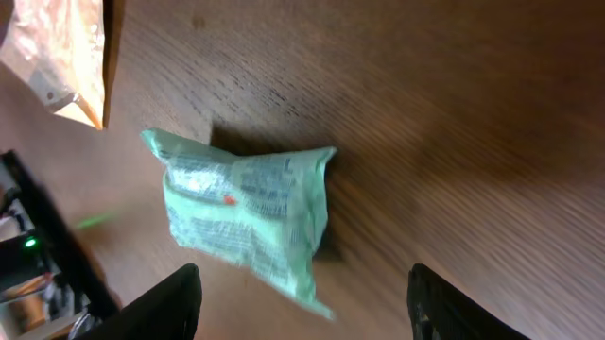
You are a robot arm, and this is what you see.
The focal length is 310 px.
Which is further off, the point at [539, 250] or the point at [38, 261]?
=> point at [38, 261]
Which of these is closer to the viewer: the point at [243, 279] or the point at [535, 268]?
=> point at [535, 268]
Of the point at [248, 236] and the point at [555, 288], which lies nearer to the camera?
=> point at [555, 288]
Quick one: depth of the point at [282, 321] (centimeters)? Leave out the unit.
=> 19.1
